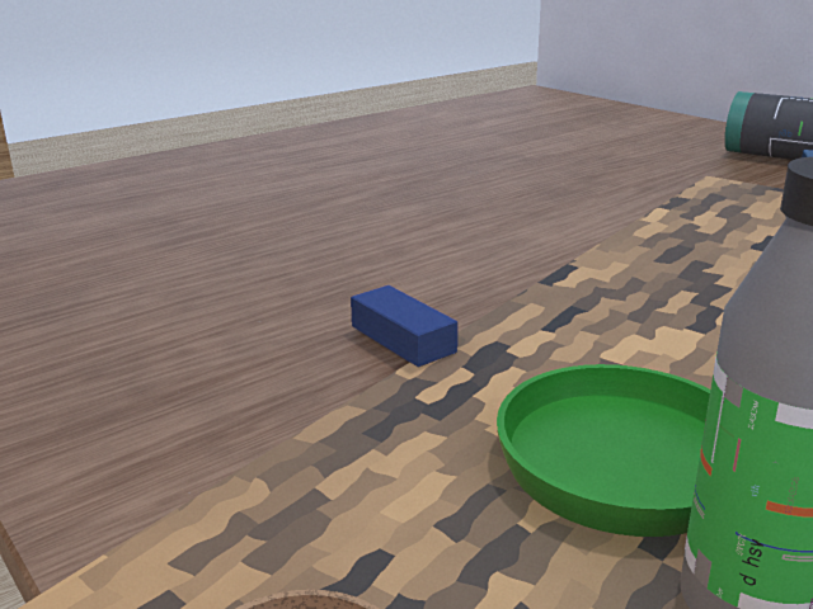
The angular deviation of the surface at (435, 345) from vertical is 0 degrees.
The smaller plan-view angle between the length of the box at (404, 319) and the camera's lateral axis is 53 degrees.
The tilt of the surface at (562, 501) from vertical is 17 degrees.
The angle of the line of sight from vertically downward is 65 degrees.
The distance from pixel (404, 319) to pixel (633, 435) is 141 mm.
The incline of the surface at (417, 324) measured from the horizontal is 1 degree.
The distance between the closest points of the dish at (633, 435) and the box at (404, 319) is 67 mm.
